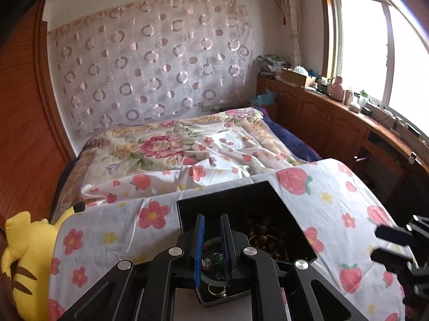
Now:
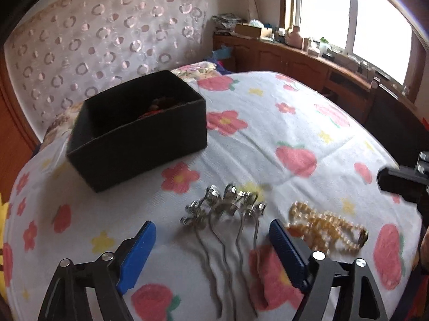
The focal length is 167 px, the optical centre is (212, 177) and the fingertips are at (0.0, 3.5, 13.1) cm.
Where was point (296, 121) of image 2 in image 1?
[355, 237]
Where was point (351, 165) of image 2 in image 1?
[381, 274]
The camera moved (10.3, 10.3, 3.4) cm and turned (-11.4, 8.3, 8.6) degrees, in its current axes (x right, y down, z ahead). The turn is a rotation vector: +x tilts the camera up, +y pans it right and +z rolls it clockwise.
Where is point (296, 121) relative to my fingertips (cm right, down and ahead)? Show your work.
Same point in image 1: (355, 237)
Lens distortion: too large to triangulate
Depth ≈ 20.5 cm
Right of the camera ≈ 12.0 cm
Down from the camera ≈ -8.1 cm
From the fingertips = (right, down, depth) − fingertips = (12.0, -8.1, 20.5) − (0.0, 3.5, 13.1) = (12.0, -11.6, 7.4) cm
If I closed now, would that point be between the fingertips? no
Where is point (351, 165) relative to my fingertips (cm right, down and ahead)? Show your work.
Same point in image 1: (381, 274)
Lens distortion: too large to triangulate
Depth ≈ 15.6 cm
Right of the camera ≈ 17.7 cm
Down from the camera ≈ -1.6 cm
From the fingertips = (right, down, depth) − fingertips = (17.7, -1.6, 15.6) − (0.0, 3.5, 13.1) = (17.7, -5.1, 2.5) cm
If I closed now, would that point be between the fingertips? no
